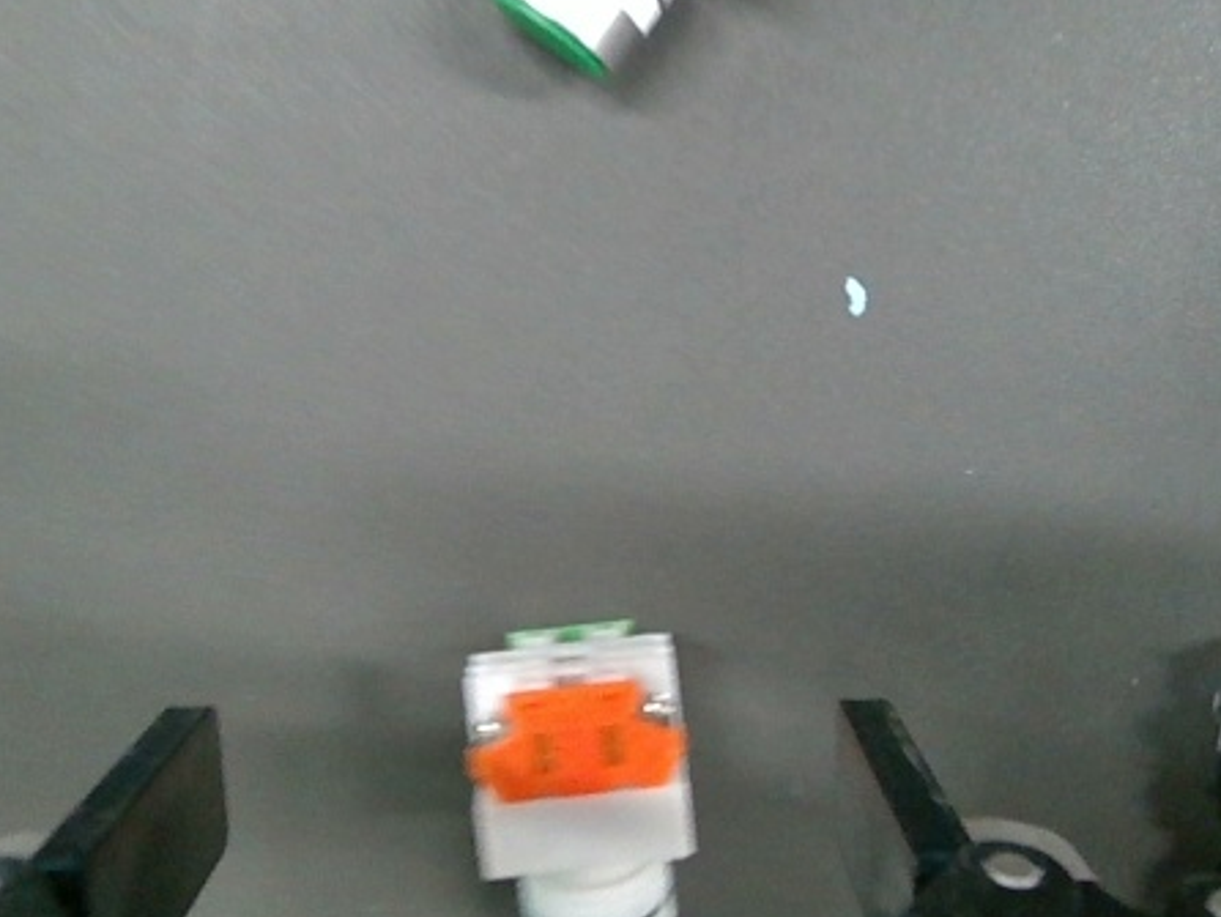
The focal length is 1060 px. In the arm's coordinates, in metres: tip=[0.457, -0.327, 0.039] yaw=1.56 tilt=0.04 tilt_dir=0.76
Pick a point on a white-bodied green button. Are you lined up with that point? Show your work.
White-bodied green button: at (579, 814)
Spot straight below the gripper: (536, 726)
Error right in the picture ≈ 0.006 m
Error up in the picture ≈ -0.016 m
Picture right, in the arm's axes = (cos(yaw), sin(yaw)) = (cos(1.56), sin(1.56)) = (0.011, 1.000)
Picture up, in the arm's axes = (-sin(yaw), cos(yaw)) = (-1.000, 0.011)
Move = error right × picture right + error up × picture up = 0.006 × (0.011, 1.000) + (-0.016) × (-1.000, 0.011) = (0.016, 0.006) m
Target = tip + move = (0.457, -0.327) + (0.016, 0.006) = (0.473, -0.321) m
Length of the move = √(0.016² + 0.006²) = 0.017 m
Lined up (within 0.02 m)? 0.017 < 0.02, so yes
